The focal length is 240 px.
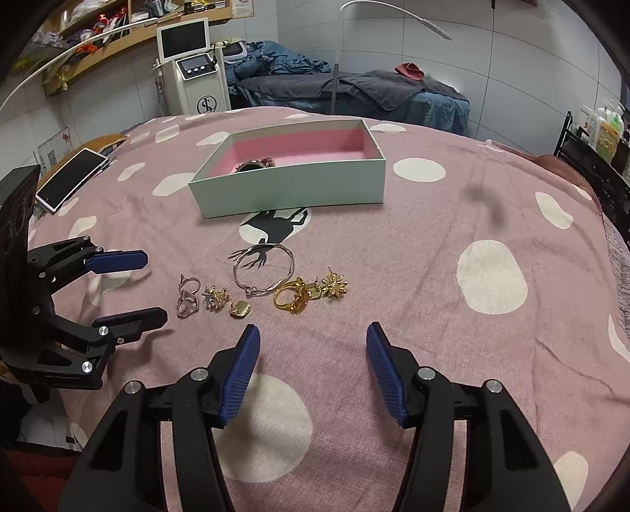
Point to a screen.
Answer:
(192, 65)

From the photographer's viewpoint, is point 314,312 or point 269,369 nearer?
point 269,369

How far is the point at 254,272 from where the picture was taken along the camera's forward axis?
18.4 centimetres

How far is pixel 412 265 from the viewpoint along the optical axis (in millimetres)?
170

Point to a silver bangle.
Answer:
(264,270)

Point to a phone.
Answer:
(71, 183)

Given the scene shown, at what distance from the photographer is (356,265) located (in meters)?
0.178

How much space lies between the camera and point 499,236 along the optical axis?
17.3 centimetres

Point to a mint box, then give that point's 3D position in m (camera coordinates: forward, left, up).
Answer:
(291,193), at (0.228, 0.022, 0.070)

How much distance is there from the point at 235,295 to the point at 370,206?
151 millimetres

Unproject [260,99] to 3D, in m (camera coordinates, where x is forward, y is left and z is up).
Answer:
(1.309, 0.363, 1.113)

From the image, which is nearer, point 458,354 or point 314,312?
point 458,354

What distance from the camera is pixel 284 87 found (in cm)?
109.0

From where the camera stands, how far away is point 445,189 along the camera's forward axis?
237 millimetres

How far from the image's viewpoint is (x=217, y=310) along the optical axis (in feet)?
0.529

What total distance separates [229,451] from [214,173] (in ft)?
0.951

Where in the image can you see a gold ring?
[291,300]

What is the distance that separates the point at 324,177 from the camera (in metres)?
0.214

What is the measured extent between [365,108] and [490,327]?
0.895 metres

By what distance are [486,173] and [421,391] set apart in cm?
31.9

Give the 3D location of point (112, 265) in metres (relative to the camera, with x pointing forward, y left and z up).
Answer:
(0.152, 0.173, 0.000)

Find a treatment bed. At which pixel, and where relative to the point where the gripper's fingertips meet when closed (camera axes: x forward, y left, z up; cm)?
(354, 91), offset (59.0, -14.8, 68.4)

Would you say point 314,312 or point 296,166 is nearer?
point 314,312
